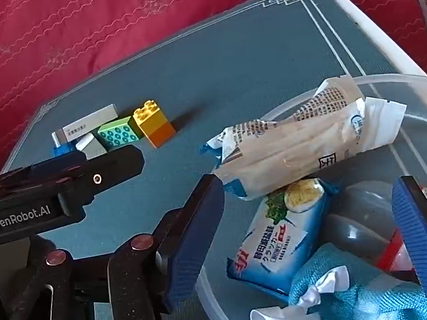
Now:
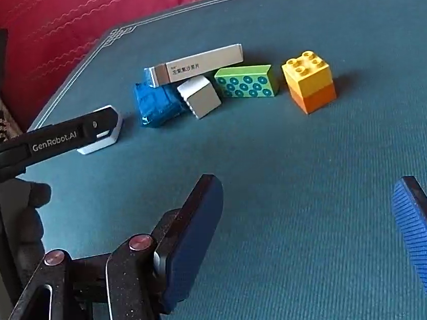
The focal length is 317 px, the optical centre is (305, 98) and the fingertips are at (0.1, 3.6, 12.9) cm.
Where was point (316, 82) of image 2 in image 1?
[153, 123]
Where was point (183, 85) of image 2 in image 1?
[78, 143]
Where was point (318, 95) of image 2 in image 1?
[158, 133]
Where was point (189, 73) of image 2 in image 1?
[79, 133]
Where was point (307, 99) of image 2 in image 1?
[151, 137]
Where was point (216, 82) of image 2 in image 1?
[99, 136]
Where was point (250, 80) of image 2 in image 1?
[119, 130]
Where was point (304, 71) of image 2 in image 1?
[143, 116]
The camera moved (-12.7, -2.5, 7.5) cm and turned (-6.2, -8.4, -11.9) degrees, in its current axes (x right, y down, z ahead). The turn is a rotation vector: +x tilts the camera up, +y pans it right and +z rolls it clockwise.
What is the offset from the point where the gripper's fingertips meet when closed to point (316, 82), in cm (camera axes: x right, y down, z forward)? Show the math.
In image 1: (153, 123)
Lens distortion: too large to triangulate
Depth ≈ 26.9 cm
Right of the camera = (x - centre x) × depth / focal length = (316 - 305) × 26.9 / 317 = 0.9 cm
Down from the camera = (y - centre y) × depth / focal length = (82 - 98) × 26.9 / 317 = -1.4 cm
Offset = (right, down, depth) - fingertips = (0.9, -1.4, 26.9) - (0.1, 3.6, 12.9) = (0.8, -5.0, 14.0) cm
If I closed now, would that point be between the fingertips? no
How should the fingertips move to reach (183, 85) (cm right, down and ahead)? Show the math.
In image 1: (78, 143)
Lens distortion: too large to triangulate
Depth ≈ 31.4 cm
Right of the camera ≈ -12.7 cm
Down from the camera ≈ -1.4 cm
Offset = (right, down, depth) - fingertips = (-12.7, -1.4, 31.4) - (0.1, 3.6, 12.9) = (-12.8, -5.0, 18.5) cm
If I closed now, would that point be between the fingertips? no
